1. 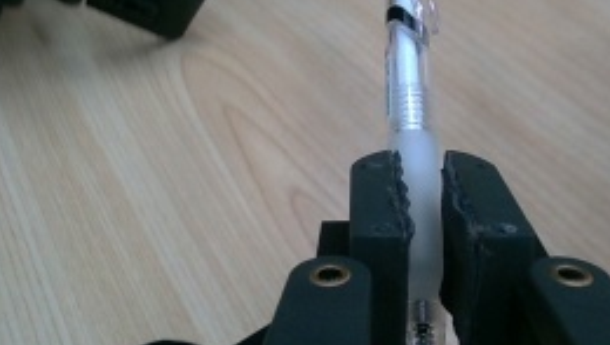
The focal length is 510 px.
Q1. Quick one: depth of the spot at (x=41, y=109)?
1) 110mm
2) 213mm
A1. 2

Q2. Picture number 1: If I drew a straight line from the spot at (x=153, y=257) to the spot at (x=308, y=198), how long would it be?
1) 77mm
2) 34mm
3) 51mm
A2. 3

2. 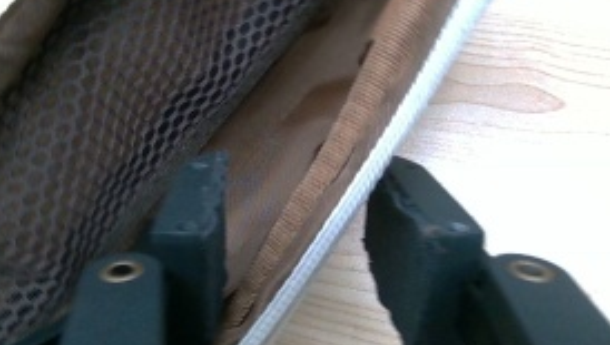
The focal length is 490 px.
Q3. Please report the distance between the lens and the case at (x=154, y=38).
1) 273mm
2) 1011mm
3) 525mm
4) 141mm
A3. 4

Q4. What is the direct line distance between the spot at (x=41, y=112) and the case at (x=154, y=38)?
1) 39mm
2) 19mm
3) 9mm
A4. 1

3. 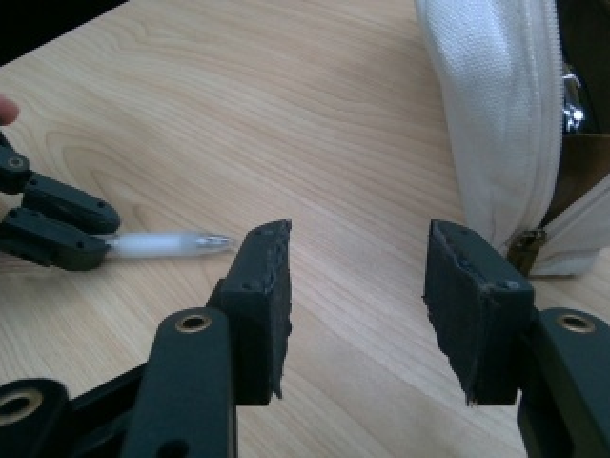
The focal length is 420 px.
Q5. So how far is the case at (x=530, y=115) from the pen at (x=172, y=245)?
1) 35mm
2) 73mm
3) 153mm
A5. 3

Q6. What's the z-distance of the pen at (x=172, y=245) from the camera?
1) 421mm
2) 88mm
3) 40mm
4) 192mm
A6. 4

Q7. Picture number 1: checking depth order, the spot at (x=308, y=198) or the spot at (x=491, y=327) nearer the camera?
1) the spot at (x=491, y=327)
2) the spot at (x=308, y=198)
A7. 1

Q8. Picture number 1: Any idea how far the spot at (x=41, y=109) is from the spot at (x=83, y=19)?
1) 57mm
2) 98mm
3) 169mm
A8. 1

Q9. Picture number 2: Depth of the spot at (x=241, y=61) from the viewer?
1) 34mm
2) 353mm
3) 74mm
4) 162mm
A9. 4

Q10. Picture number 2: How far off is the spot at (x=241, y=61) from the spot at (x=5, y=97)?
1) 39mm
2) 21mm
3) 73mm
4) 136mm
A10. 3

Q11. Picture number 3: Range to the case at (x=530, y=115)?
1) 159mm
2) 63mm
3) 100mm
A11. 3

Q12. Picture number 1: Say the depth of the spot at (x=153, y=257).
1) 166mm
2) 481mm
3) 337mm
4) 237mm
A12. 1

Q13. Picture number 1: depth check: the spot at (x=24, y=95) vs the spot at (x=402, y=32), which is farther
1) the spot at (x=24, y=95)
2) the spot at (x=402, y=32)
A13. 1

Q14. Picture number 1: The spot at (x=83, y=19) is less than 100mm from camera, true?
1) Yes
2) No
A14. 2

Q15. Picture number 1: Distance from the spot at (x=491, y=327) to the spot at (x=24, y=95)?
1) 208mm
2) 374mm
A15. 1

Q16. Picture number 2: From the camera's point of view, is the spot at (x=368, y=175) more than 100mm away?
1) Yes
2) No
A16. 2

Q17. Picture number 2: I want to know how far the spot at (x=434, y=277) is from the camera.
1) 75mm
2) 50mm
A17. 1

